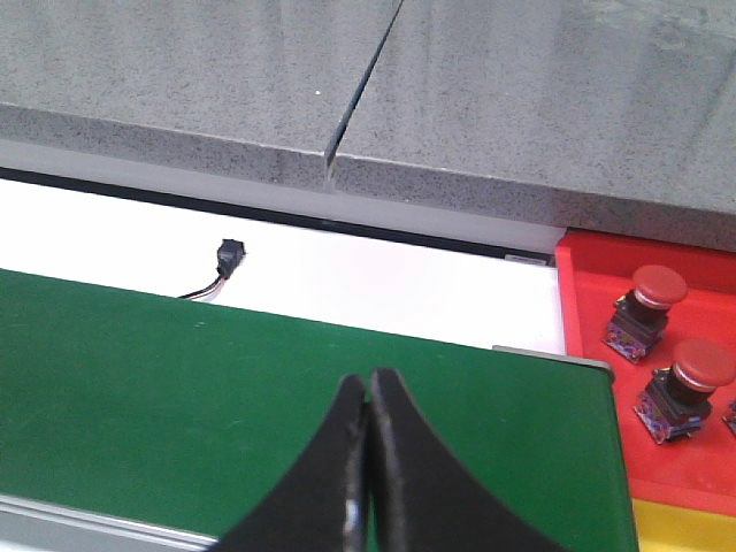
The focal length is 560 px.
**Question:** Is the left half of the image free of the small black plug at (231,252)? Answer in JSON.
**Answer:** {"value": "no"}

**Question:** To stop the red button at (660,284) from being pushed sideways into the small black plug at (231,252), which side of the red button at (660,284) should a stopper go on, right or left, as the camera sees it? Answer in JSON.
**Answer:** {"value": "left"}

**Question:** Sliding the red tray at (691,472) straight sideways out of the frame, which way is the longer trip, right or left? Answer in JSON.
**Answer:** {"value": "left"}

